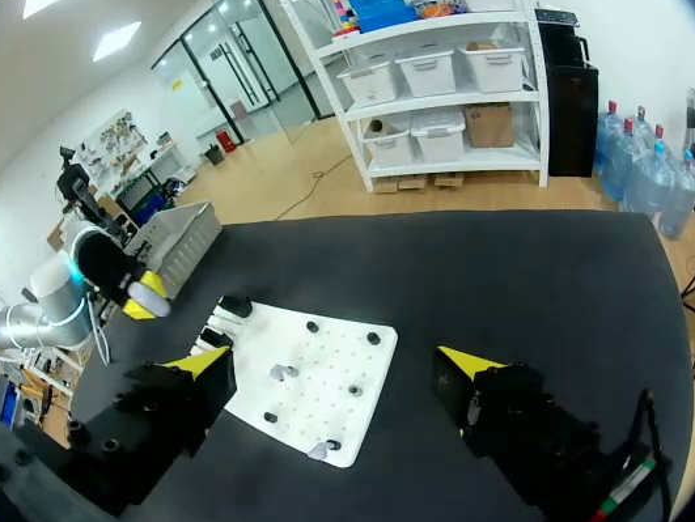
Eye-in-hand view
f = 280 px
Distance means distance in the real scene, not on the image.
Based on this photo, what's the distance between the point at (337, 56) and the point at (160, 117)?

3.39 m.

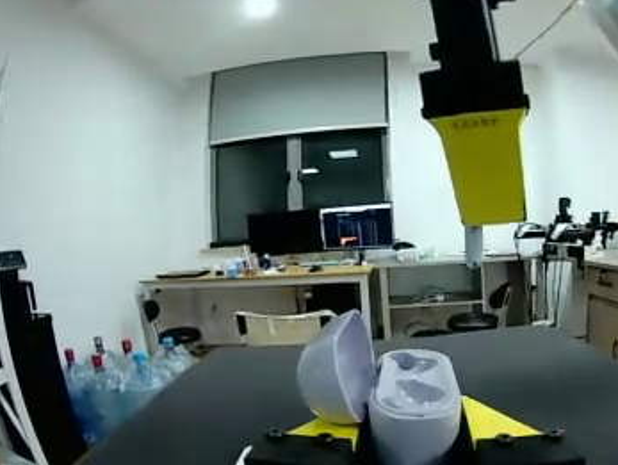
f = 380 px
Based on this photo, what's the distance between the point at (175, 168) and the point at (496, 70)?

3.33 m.

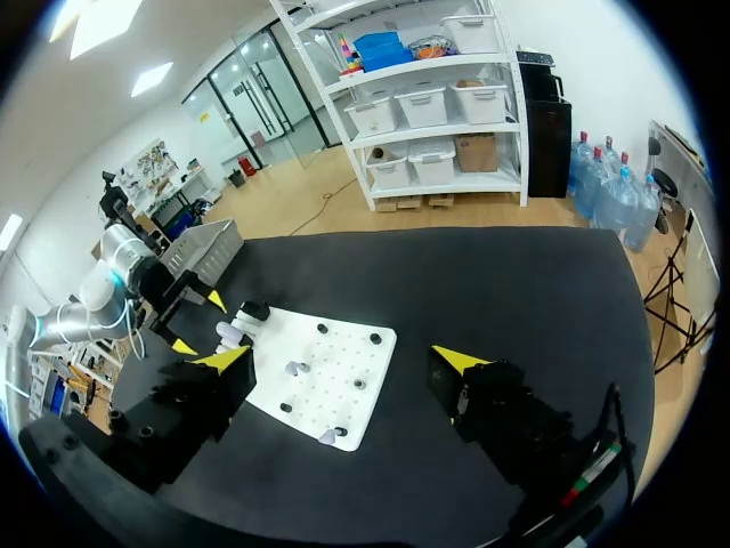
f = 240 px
Based on this photo, what's the distance between the point at (295, 199) and the point at (274, 121)?

1.97 m.

